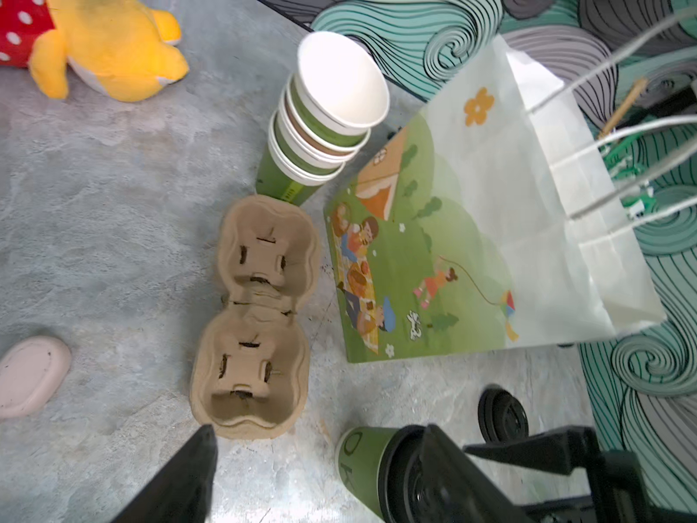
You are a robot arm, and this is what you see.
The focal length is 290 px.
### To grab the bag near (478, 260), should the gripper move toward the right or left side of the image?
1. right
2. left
1

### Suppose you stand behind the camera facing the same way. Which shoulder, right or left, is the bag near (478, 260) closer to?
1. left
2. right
2

